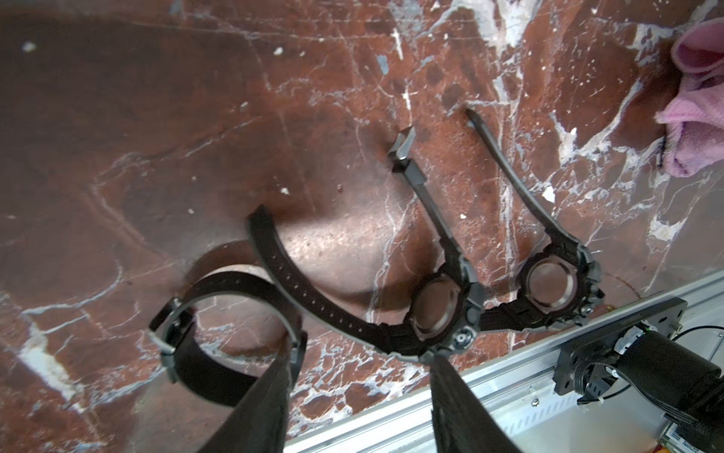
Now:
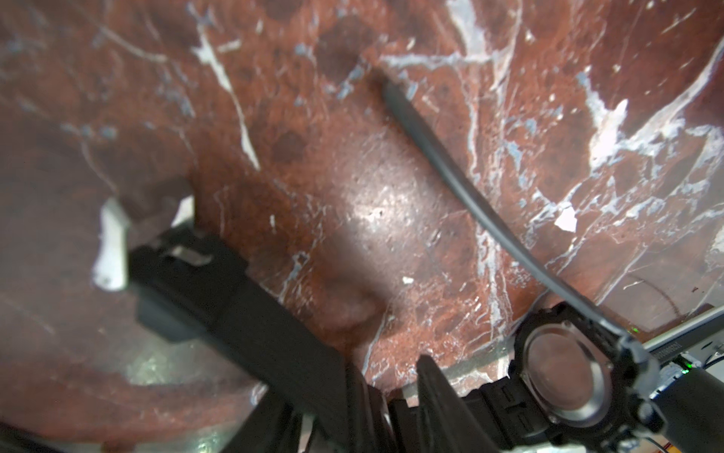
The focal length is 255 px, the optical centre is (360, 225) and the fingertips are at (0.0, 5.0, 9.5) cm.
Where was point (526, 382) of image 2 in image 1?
[529, 298]
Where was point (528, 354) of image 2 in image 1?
[529, 281]
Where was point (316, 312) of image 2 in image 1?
[417, 227]
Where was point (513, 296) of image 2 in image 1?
[519, 242]
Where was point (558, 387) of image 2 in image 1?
[548, 294]
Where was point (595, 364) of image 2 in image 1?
[567, 274]
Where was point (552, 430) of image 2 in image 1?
[546, 317]
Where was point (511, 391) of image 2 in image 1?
[519, 305]
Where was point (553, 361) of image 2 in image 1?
[545, 280]
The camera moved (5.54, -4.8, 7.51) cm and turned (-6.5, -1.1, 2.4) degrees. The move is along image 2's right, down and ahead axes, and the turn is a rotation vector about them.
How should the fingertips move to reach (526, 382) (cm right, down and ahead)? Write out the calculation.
In image 1: (529, 298)
Lens distortion: small
Without the rotation = (529, 298) rotated by (6.5, 1.1, -2.4) degrees = (534, 261)
Shift in y = 261 − 382 = -121 px
Pixels from centre = 261 − 225 = 36 px
Depth = (focal length × move down − pixels from centre × move ahead) / shift = (255 × (-4.8) − 36 × 7.51) / (-121) = (-1224 − 270.36) / (-121) = -1494.36 / (-121) = 12.4 cm
Right of the camera ≈ 8.2 cm
Down from the camera ≈ 7.2 cm
From the fingertips = (right, down, depth) − fingertips = (8.2, 7.2, 12.4) − (0.0, 5.0, 9.5) = (8.2, 2.2, 2.9) cm
Between the fingers? no
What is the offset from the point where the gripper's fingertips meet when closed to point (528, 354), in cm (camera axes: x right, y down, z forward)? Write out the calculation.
In image 1: (529, 281)
Lens distortion: small
Without the rotation = (529, 281) rotated by (6.5, 1.1, -2.4) degrees = (535, 245)
Shift in y = 245 − 354 = -109 px
Pixels from centre = 245 − 225 = 20 px
Depth = (focal length × move down − pixels from centre × move ahead) / shift = (255 × (-4.8) − 20 × 7.51) / (-109) = (-1224 − 150.2) / (-109) = -1374.2 / (-109) = 12.6 cm
Right of the camera ≈ 8.3 cm
Down from the camera ≈ 6.0 cm
From the fingertips = (right, down, depth) − fingertips = (8.3, 6.0, 12.6) − (0.0, 5.0, 9.5) = (8.3, 1.0, 3.1) cm
Between the fingers? no
